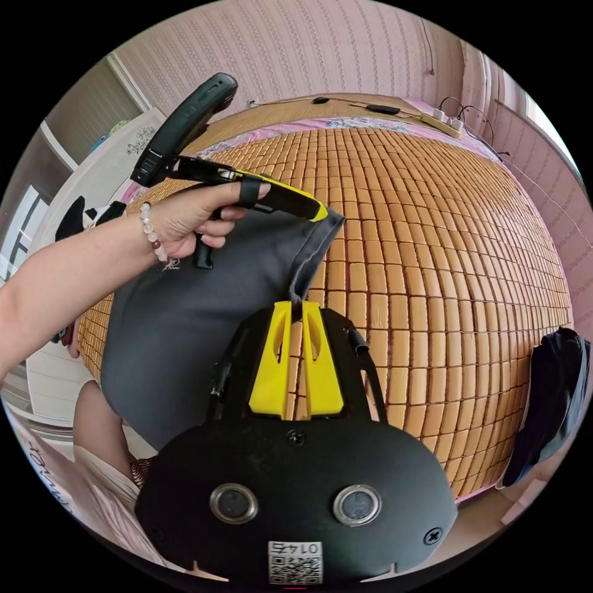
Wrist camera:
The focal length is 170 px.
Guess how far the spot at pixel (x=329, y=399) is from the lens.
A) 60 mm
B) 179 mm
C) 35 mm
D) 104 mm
A
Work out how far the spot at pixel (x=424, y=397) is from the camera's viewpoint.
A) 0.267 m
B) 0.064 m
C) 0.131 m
C
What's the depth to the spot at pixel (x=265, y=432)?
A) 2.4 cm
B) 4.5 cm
B
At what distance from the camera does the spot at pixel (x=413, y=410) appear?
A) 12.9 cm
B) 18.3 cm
A
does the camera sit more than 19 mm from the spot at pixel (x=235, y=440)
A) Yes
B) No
A
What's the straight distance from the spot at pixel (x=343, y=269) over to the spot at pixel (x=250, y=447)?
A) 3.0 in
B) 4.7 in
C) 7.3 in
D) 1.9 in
C
